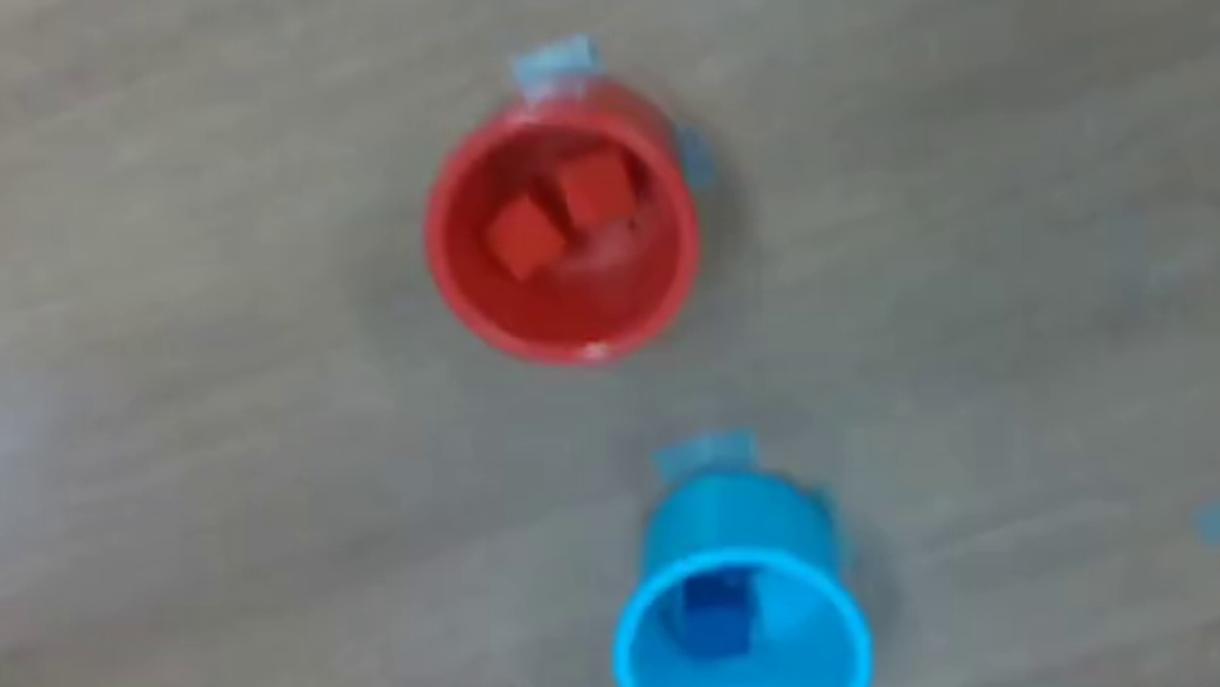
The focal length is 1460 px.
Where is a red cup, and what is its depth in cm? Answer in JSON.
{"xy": [620, 281], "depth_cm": 56.9}
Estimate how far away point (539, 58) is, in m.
0.557
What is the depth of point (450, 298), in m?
0.514
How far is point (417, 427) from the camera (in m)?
0.619
